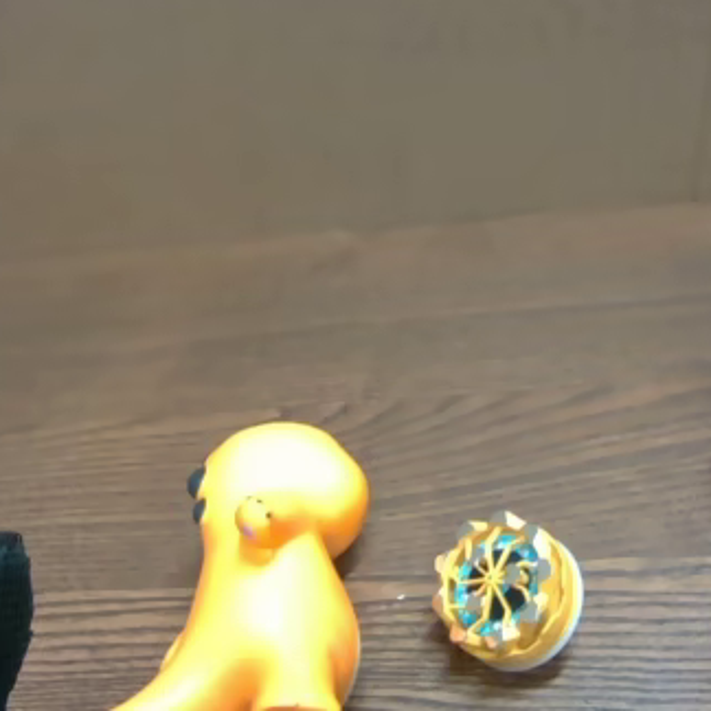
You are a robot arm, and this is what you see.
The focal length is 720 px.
**In Hebrew reading order, which of the orange dinosaur toy at 264,652 or the small round gold toy at 508,600 would be read first?**
the small round gold toy

**If this camera image were flipped horizontally once, which side of the orange dinosaur toy at 264,652 would the small round gold toy at 508,600 be on: right or left?**
left

